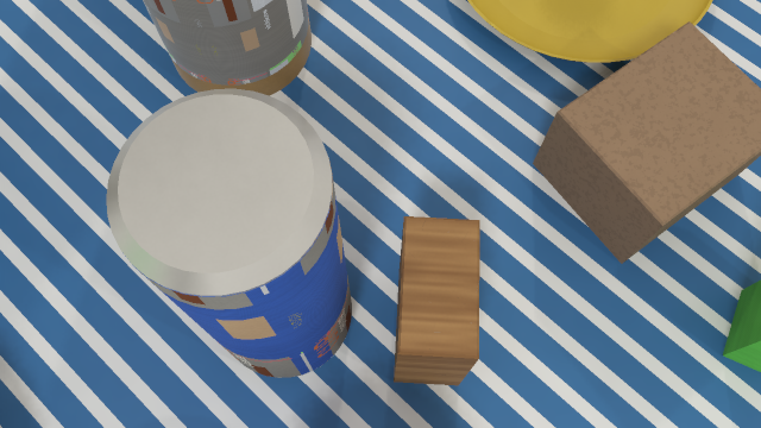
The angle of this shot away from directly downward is 21°.
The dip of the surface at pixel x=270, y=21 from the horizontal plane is 90°.
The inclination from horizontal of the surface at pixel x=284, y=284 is 90°.
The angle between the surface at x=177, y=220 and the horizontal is 0°.
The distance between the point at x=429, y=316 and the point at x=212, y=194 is 9.0 cm.
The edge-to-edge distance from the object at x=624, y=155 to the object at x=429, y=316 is 5.7 cm.
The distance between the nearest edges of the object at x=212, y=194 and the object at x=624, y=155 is 9.8 cm.
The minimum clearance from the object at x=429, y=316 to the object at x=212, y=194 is 1.8 cm.
